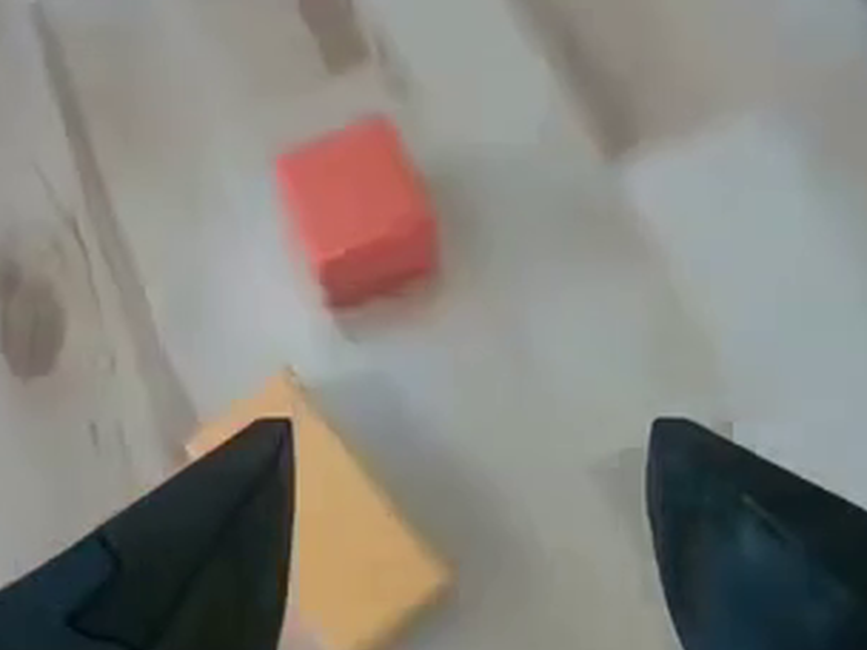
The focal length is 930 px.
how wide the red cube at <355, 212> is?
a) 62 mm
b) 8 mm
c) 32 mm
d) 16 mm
c
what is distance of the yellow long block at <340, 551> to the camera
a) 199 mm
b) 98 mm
a
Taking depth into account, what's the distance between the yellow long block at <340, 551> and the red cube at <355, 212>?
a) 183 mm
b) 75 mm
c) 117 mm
b
